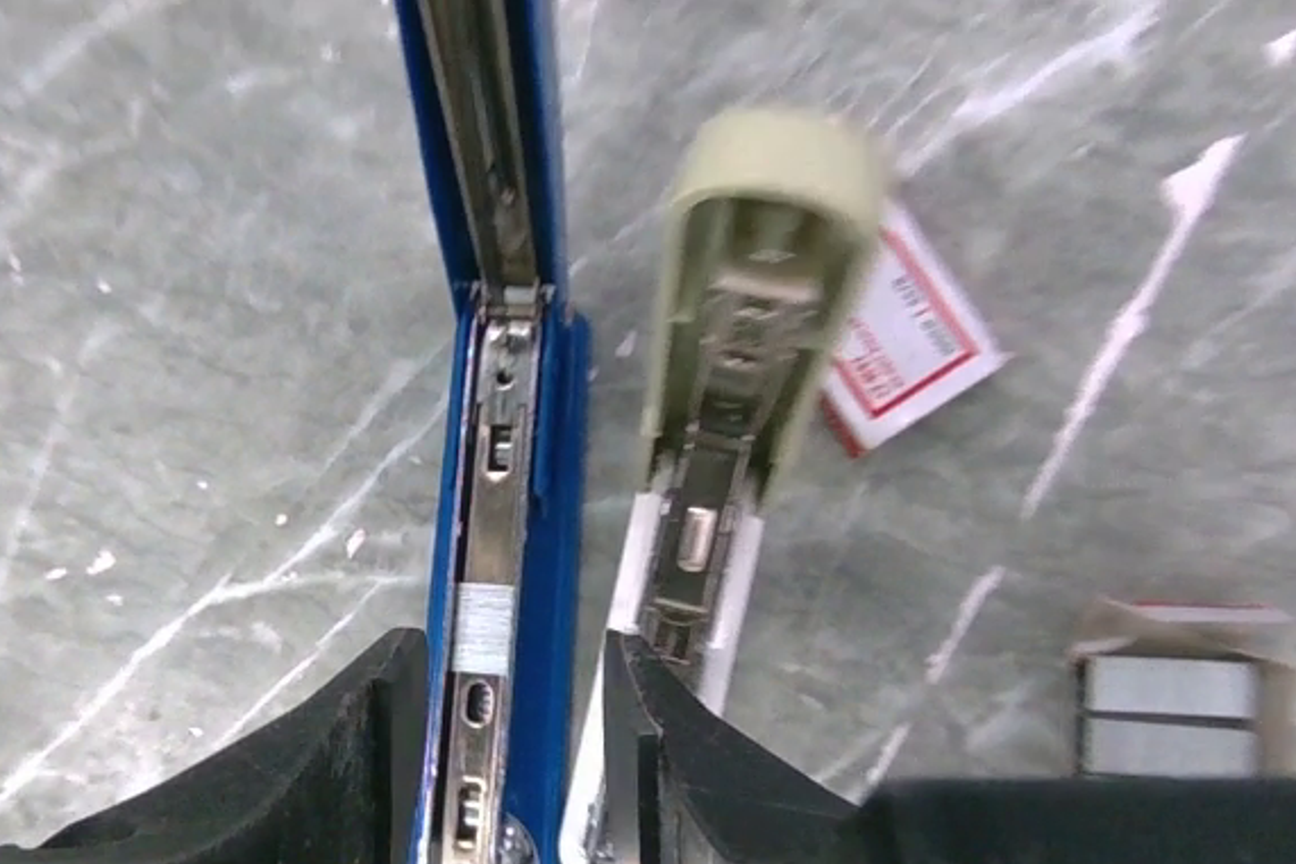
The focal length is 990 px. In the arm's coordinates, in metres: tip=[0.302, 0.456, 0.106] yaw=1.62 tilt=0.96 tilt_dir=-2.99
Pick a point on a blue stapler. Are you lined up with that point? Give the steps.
Blue stapler: pixel (523, 685)
Going straight down, the gripper lands at: (575, 643)
Offset right in the picture ≈ -0.010 m
Offset up in the picture ≈ -0.009 m
Picture right, in the arm's axes = (cos(yaw), sin(yaw)) = (cos(1.62), sin(1.62)) = (-0.049, 0.999)
Picture up, in the arm's axes = (-sin(yaw), cos(yaw)) = (-0.999, -0.049)
Move = offset right * picture right + offset up * picture up = -0.010 * (-0.049, 0.999) + (-0.009) * (-0.999, -0.049) = (0.009, -0.010) m
Target = tip + move = (0.302, 0.456) + (0.009, -0.010) = (0.311, 0.446) m
Distance to move = sqrt(0.009^2 + (-0.010)^2) = 0.013 m
Lined up (within 0.02 m)? 0.013 < 0.02, so yes
